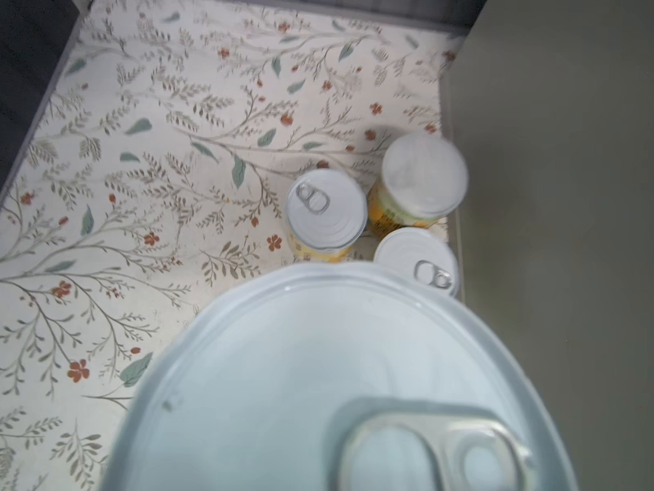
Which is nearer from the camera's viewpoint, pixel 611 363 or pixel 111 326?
pixel 611 363

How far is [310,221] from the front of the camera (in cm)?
24.4

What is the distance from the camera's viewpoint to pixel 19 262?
0.874 ft

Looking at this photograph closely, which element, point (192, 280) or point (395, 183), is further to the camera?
point (192, 280)

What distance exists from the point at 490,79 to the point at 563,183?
0.467 ft

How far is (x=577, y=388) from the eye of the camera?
17.4 cm

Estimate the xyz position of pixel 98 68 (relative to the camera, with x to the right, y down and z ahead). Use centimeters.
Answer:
(-28.5, -20.7, 33.7)

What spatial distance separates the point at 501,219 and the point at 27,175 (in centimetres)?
48.4

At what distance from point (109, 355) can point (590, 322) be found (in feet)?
1.230

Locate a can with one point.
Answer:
(311,383)

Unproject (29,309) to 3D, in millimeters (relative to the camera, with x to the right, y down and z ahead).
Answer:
(-285, 57, 256)

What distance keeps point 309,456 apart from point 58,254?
0.341m

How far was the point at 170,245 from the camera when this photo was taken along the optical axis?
0.938ft

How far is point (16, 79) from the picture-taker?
1.098 ft

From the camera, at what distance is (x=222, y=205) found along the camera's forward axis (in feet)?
0.995

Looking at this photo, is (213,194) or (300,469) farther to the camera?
(213,194)

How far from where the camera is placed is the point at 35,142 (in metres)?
0.302

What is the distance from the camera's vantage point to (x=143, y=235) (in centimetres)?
28.6
